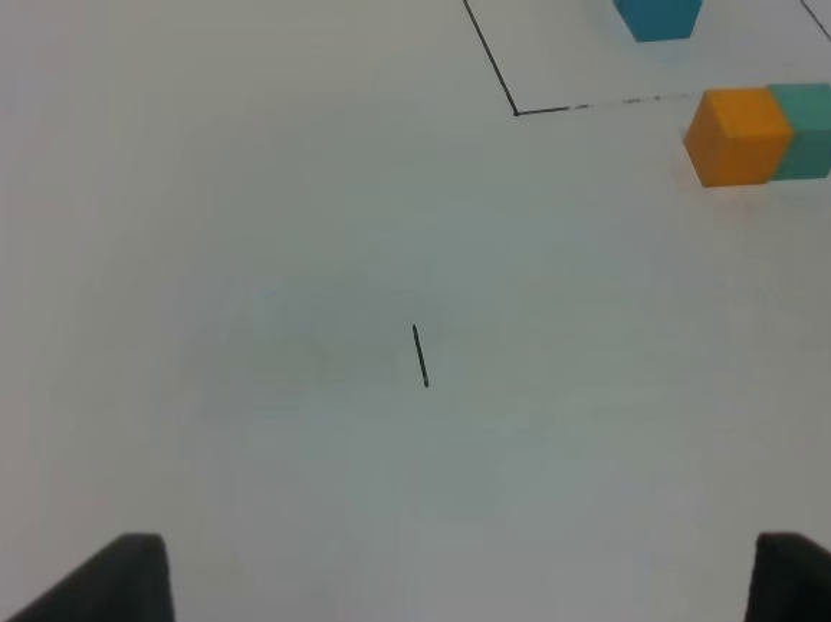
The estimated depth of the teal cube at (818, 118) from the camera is 50.1 centimetres.
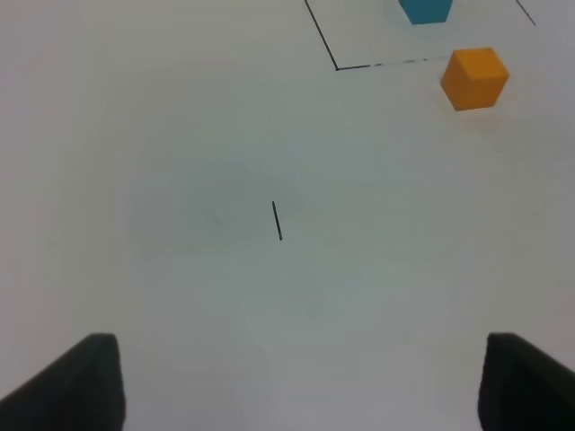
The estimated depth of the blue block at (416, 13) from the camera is 58.4 centimetres.
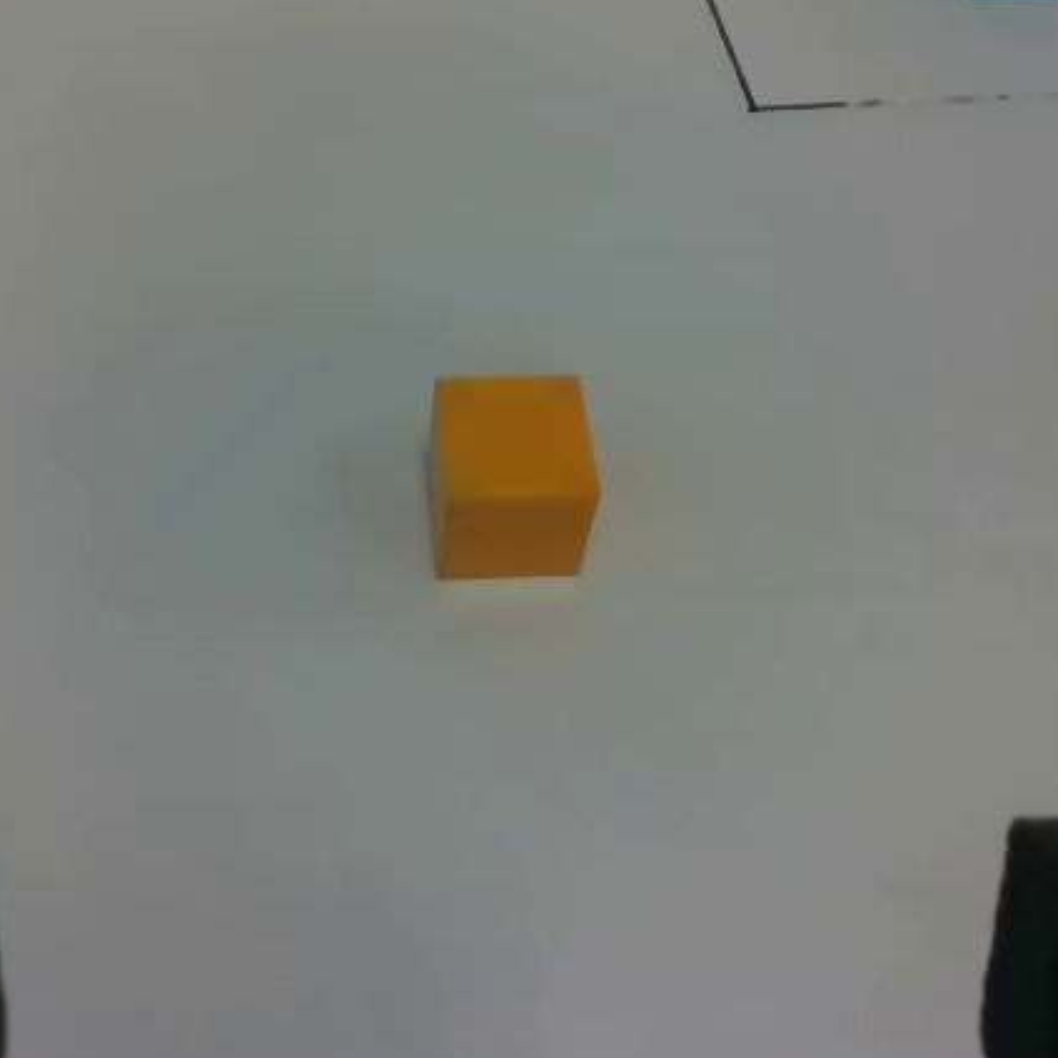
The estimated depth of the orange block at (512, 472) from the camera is 39.1 centimetres.
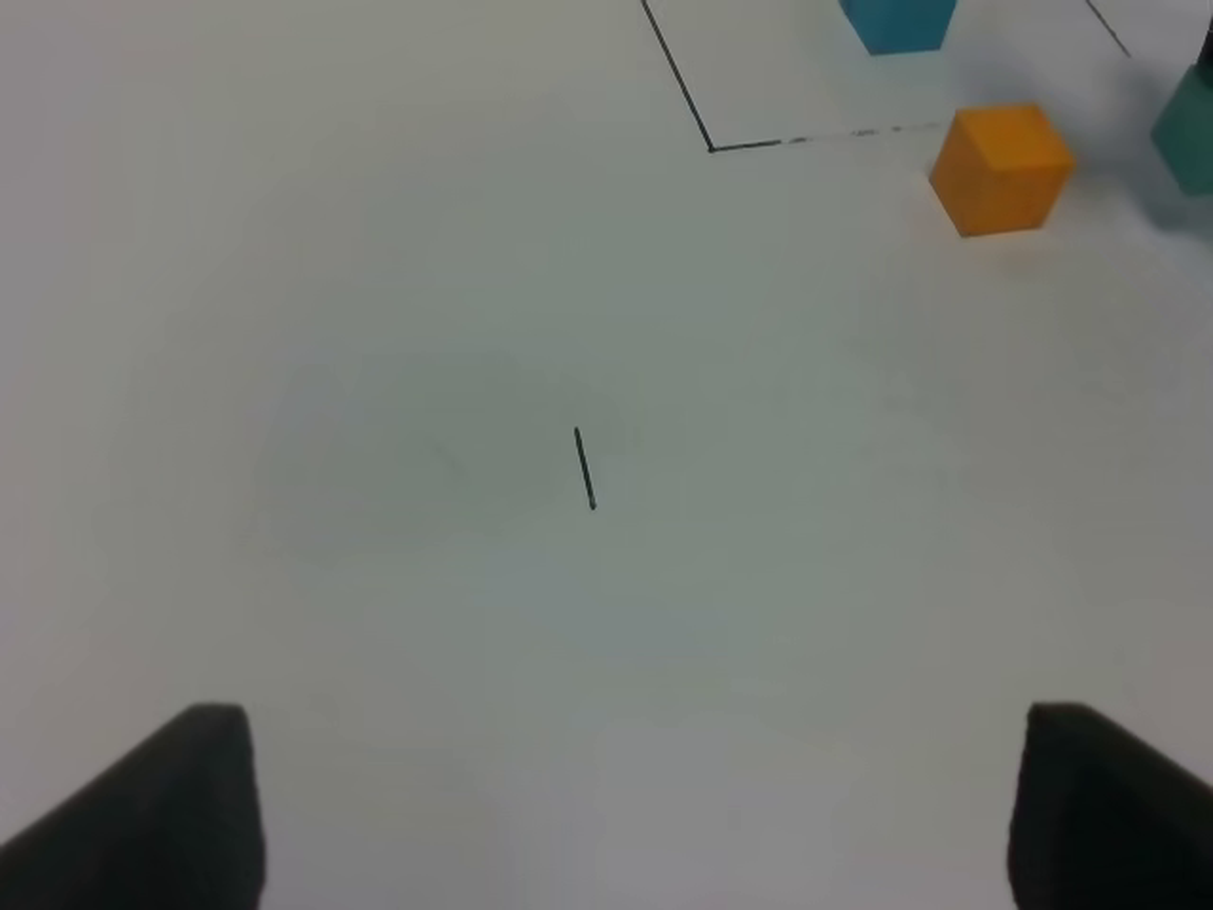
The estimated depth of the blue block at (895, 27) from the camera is 58.0 centimetres.
